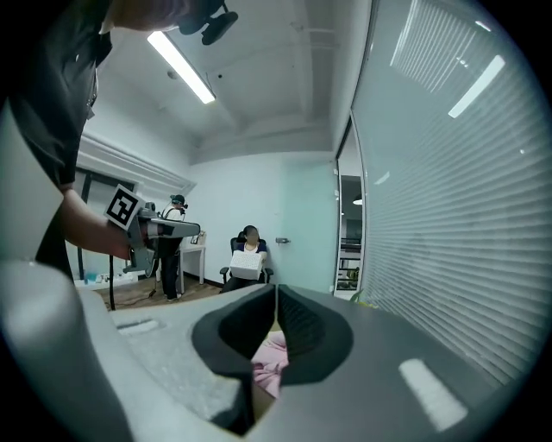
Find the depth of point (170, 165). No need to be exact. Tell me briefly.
Roughly 7 feet from the viewpoint.
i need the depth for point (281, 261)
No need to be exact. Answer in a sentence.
It's about 7 feet away.
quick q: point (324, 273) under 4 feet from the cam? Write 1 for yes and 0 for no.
0
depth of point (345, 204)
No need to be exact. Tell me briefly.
About 7 feet.
